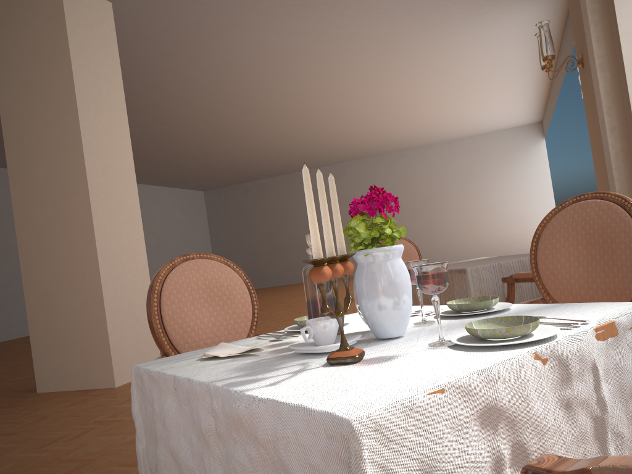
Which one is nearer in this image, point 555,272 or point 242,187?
point 555,272

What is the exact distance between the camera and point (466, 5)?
24.8ft

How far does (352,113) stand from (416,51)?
3.61 meters

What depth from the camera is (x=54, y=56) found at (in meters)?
4.80

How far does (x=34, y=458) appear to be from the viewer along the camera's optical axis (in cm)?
295

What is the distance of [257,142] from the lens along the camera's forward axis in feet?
46.5

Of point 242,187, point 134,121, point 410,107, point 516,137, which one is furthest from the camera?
point 242,187

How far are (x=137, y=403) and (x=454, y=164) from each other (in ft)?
57.9

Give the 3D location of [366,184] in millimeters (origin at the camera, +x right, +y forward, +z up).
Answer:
(1759, 18904, 2032)

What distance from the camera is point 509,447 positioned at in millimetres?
733

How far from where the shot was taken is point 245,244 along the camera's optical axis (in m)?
20.6

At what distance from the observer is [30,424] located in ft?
12.3

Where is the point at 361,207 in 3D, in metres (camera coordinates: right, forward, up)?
(0.09, 1.05, 0.07)

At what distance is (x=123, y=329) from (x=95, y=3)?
3.07m

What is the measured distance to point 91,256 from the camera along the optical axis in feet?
15.5

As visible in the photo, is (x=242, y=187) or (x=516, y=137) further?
(x=242, y=187)

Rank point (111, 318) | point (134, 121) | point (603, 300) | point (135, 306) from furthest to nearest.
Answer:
point (134, 121), point (135, 306), point (111, 318), point (603, 300)

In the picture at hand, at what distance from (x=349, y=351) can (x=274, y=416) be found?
207 millimetres

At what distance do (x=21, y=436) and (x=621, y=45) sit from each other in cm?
447

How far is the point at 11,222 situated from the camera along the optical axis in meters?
12.9

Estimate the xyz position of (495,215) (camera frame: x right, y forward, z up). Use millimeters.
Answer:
(5728, 17486, 893)

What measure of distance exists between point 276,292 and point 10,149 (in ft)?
37.6

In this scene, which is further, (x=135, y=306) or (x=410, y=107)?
(x=410, y=107)
